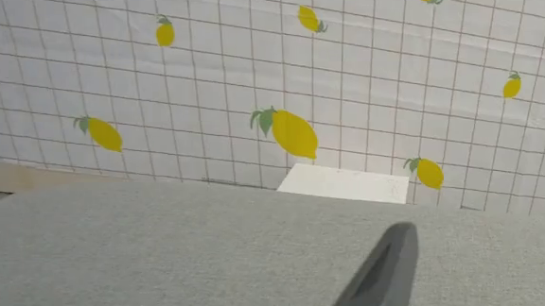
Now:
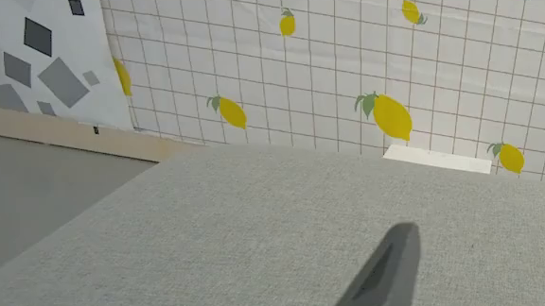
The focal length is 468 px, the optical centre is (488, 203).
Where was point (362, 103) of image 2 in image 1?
[259, 119]
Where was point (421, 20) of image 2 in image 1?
[321, 28]
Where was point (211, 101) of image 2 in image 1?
[78, 122]
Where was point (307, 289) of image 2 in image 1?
out of view
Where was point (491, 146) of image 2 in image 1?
[407, 162]
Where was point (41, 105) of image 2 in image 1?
out of view
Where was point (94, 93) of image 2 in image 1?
out of view
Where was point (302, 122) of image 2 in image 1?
[190, 142]
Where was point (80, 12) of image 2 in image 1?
out of view
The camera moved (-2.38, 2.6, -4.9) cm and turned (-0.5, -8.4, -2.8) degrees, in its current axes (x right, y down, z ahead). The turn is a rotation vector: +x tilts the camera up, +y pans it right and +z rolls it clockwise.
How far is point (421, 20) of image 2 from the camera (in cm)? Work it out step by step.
Match in image 1: (321, 28)
Lens distortion: small
With the camera's turn undone = (321, 28) rotated by (0.5, 8.4, 2.8) degrees = (403, 24)
Shift in x = 403 − 421 = -18 px
Pixels from centre = 403 − 488 = -85 px
Depth = (focal length × move right − pixels from centre × move ahead) / shift = (468 × (-2.38) − (-85) × (-4.9)) / (-18) = (-1113.84 − 416.5) / (-18) = -1530.34 / (-18) = 85.0 cm
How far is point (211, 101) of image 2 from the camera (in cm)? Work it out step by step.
Match in image 1: (78, 122)
Lens distortion: too large to triangulate
Depth by eye ≈ 94.2 cm
